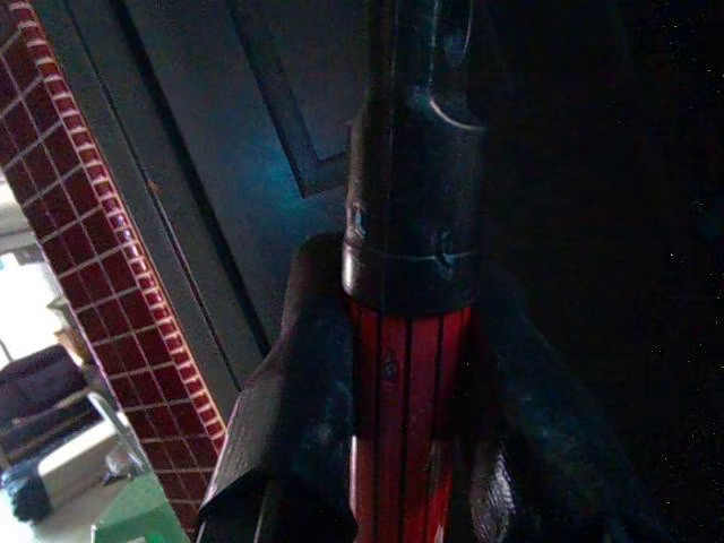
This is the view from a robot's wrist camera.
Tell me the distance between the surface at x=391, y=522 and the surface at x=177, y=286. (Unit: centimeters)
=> 52.5 centimetres
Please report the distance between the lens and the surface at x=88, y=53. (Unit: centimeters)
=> 51.1 centimetres
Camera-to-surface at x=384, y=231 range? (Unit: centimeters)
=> 6.5 centimetres
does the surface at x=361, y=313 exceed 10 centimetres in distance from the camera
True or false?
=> False
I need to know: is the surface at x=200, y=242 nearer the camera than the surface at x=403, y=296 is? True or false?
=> False
